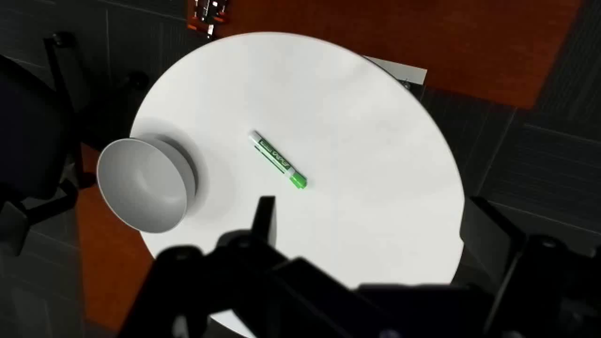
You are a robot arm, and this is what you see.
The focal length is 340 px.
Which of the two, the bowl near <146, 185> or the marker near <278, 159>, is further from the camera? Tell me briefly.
The bowl is more distant.
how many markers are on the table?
just one
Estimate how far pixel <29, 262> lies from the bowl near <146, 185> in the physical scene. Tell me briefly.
Looks like 216.2 cm.
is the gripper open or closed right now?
open
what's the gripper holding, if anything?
nothing
